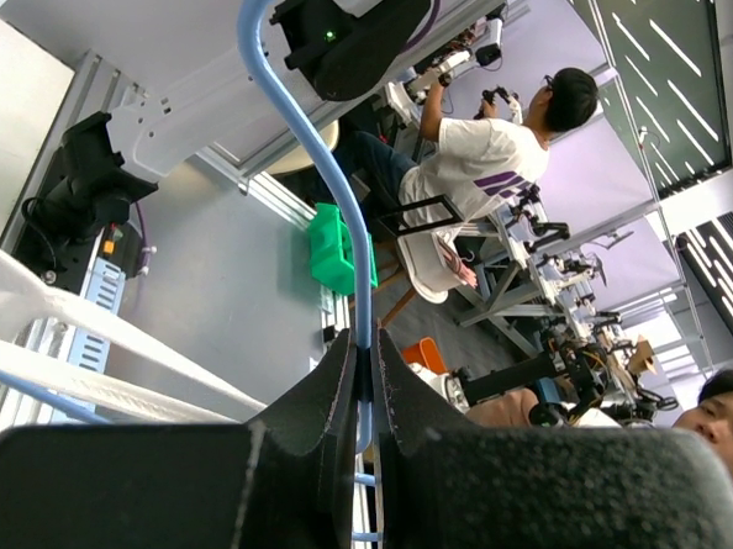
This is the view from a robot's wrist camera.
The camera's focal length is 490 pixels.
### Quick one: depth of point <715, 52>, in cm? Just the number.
395.1

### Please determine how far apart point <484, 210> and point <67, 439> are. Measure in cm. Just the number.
212.5

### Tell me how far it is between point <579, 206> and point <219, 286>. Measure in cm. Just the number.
347.9

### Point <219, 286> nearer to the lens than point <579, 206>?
yes

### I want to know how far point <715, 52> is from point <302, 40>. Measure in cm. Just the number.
488.4

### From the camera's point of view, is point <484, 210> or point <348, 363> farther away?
point <484, 210>

